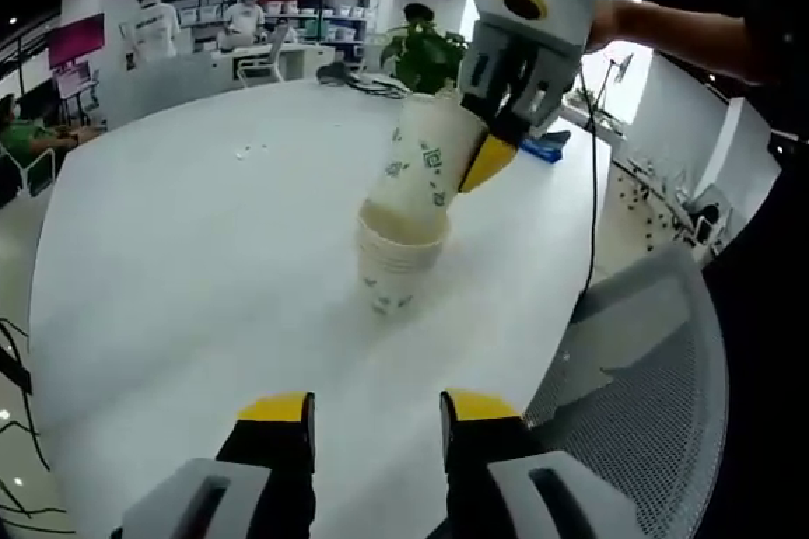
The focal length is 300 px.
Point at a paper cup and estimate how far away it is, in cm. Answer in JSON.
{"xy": [438, 136], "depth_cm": 17.8}
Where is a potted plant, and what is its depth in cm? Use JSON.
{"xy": [428, 56], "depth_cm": 66.7}
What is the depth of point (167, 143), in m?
0.537
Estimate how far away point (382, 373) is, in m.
0.250
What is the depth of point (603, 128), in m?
2.246
